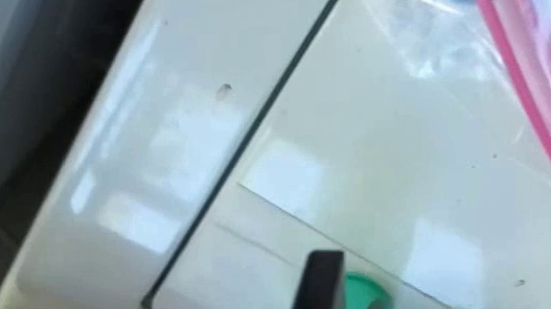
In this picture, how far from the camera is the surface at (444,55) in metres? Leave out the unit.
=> 0.382
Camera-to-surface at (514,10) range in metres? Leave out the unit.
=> 0.207
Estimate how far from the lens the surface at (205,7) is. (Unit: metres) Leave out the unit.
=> 0.427
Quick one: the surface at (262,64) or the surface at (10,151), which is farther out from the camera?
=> surface at (10,151)
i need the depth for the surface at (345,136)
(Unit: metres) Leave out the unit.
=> 0.447
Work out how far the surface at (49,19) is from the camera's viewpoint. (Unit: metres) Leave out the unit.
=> 0.578
